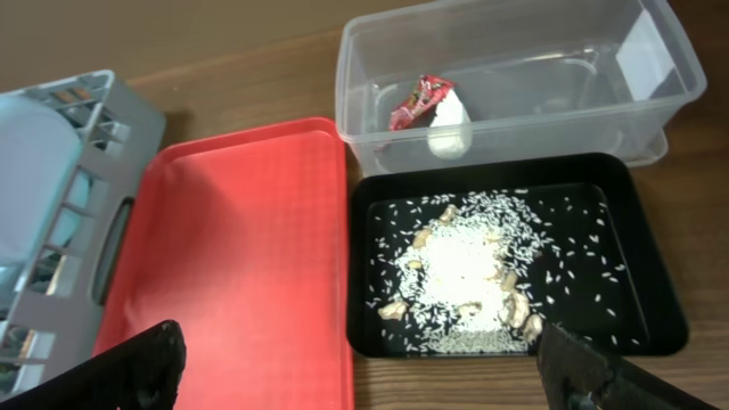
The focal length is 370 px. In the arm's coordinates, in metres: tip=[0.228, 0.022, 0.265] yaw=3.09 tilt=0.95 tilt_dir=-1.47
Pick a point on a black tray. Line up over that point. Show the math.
Black tray: pixel (588, 178)
Going straight down, the gripper lands at: (424, 389)
Offset right in the image ≈ 0.184 m
Offset up in the image ≈ 0.196 m
Image right, in the arm's axes = (cos(yaw), sin(yaw)) = (cos(3.09), sin(3.09)) = (-0.999, 0.052)
Image up, in the arm's axes = (-sin(yaw), cos(yaw)) = (-0.052, -0.999)
Move = offset right × image right + offset up × image up = 0.184 × (-0.999, 0.052) + 0.196 × (-0.052, -0.999) = (-0.194, -0.186) m
New position = tip + move = (0.228, 0.022) + (-0.194, -0.186) = (0.034, -0.164) m
Distance to move = √((-0.194)² + (-0.186)²) = 0.269 m
Lined up before moving (within 0.02 m)? 0.269 ≥ 0.02, so no
